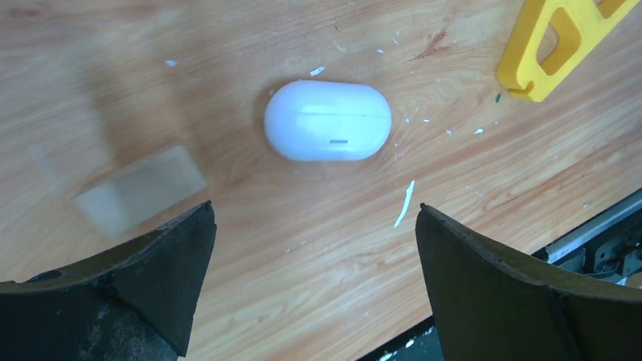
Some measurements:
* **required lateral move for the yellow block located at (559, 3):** Right
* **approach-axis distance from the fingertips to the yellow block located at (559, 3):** 129 millimeters
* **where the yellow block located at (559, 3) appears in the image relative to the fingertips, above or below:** Above
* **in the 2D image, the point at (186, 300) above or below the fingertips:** Below
